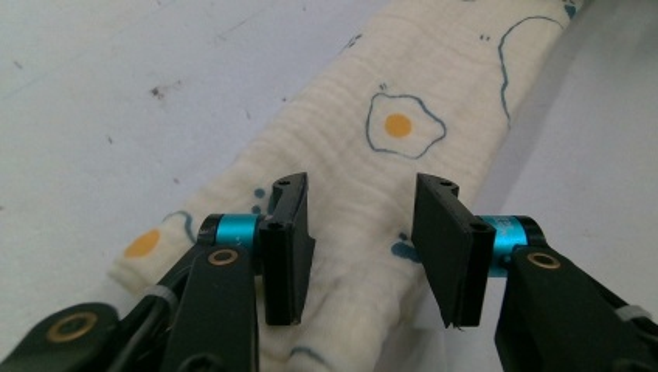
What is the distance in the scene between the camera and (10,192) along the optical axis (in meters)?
0.116

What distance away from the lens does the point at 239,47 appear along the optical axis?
0.159m

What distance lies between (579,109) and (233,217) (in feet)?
0.573

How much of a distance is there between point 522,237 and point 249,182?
0.236 feet

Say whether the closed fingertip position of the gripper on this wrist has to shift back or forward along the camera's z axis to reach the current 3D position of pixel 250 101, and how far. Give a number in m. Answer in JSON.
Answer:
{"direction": "forward", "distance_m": 0.031}

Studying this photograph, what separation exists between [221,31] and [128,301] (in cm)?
12.9

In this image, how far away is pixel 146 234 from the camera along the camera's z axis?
0.089m

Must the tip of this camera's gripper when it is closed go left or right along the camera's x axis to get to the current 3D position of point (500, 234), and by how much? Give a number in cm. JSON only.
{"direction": "right", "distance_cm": 2.9}

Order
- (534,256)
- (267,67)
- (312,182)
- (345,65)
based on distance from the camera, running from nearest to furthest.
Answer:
(534,256) → (312,182) → (345,65) → (267,67)

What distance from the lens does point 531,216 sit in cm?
13.4

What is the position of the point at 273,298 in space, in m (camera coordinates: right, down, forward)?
(-0.012, 0.025, 0.074)

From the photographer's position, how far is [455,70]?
13.9 cm

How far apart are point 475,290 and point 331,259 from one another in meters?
0.038

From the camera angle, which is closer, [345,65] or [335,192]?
[335,192]

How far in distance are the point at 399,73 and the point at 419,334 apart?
0.309 feet

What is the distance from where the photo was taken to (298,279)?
0.257 feet

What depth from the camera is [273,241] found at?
0.233 feet

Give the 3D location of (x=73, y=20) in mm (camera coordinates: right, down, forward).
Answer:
(-119, -77, 156)

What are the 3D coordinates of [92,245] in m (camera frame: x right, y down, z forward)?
(-0.079, 0.020, 0.111)

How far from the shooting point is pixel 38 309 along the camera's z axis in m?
0.100

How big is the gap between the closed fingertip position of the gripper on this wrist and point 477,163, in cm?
4.7

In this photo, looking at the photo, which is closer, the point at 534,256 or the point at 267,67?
the point at 534,256

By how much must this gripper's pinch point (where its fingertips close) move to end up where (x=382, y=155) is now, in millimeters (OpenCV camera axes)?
(9, -18, 2)

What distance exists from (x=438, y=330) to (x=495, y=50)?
120 millimetres

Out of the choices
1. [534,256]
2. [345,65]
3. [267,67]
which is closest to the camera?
[534,256]

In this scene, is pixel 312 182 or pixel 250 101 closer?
pixel 312 182

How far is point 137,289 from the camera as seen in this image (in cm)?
8.6
